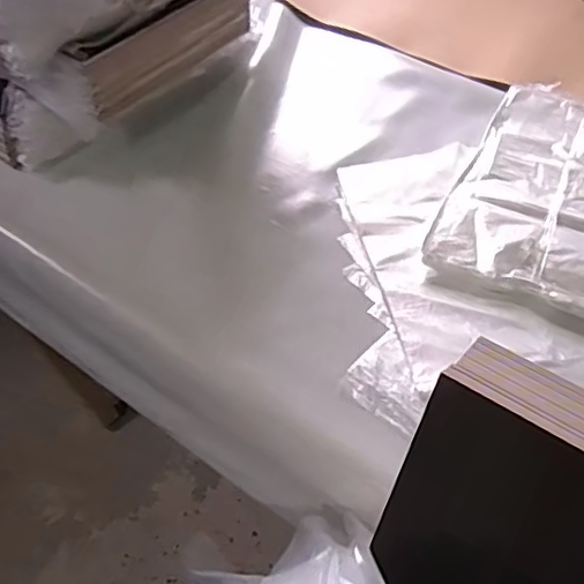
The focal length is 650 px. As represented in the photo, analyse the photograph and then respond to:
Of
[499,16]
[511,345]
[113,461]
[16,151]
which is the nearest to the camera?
[511,345]

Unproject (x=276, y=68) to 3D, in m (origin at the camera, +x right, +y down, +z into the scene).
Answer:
(-0.019, -0.294, 0.871)

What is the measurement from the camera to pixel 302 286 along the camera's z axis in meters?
0.635

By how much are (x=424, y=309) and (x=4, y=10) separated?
1.568 ft

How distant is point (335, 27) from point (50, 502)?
104.7 centimetres

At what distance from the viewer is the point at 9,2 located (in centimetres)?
62.6

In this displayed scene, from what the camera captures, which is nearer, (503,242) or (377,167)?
(503,242)

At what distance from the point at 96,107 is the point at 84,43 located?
63 mm

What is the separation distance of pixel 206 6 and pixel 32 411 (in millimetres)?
996

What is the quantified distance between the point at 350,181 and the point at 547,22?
0.417m

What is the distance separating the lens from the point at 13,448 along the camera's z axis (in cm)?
138.9

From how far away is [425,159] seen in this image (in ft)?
2.449

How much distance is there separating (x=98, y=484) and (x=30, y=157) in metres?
0.813

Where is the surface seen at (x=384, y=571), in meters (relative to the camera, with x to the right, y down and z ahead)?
(0.062, 0.186, 0.419)

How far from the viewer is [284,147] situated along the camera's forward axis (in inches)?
30.27

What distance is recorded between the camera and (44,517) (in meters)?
1.308

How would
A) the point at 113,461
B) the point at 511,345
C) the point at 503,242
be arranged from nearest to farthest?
the point at 511,345 < the point at 503,242 < the point at 113,461

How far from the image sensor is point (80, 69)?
69.5 centimetres

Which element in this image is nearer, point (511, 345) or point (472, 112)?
point (511, 345)

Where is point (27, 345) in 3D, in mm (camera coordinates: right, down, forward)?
(-591, 122, 1490)

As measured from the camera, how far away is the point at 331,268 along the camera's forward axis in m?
0.647

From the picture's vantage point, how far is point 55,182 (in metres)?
0.758
